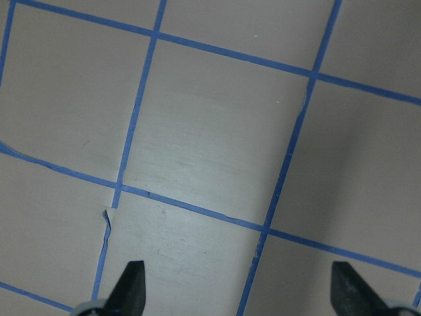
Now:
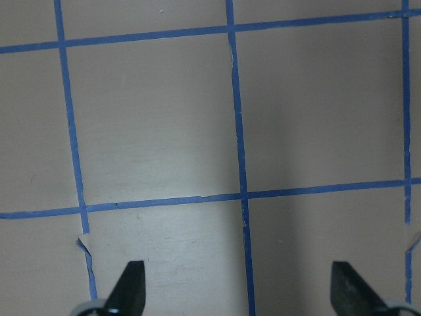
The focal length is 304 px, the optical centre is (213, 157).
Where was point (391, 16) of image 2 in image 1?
out of view
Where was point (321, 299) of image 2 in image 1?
out of view
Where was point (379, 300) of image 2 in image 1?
on the gripper
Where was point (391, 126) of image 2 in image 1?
out of view
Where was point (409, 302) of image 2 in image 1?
out of view
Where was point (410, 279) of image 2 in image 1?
out of view
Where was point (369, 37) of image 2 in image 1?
out of view
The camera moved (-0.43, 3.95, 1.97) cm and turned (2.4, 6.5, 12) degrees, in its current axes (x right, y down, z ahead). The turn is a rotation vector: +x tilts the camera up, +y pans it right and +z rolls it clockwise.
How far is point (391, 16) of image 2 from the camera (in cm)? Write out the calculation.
Same point in image 1: out of view, so can't triangulate
Estimated depth ≈ 42.3 cm
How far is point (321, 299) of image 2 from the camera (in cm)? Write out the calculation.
Same point in image 1: out of view, so can't triangulate
Estimated depth ≈ 47.1 cm
